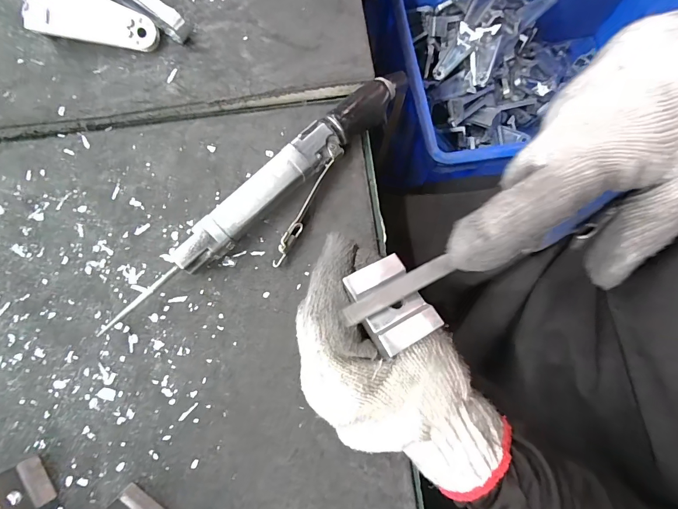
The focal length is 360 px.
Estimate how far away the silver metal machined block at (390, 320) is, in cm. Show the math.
Opposite edges: (365, 266), (414, 344)
Actual size parallel to the image plane ≈ 4.5 cm
Size in pixels = sqrt((414 - 365)^2 + (344 - 266)^2) = 92 px
Distance = focal length * actual size / size in pixels = 360 * 4.5 / 92 = 17.6 cm
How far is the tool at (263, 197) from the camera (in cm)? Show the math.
Opposite edges: (101, 334), (401, 72)
Actual size parallel to the image plane ≈ 29.5 cm
Size in pixels = sqrt((401 - 101)^2 + (334 - 72)^2) = 398 px
Distance = focal length * actual size / size in pixels = 360 * 29.5 / 398 = 26.7 cm
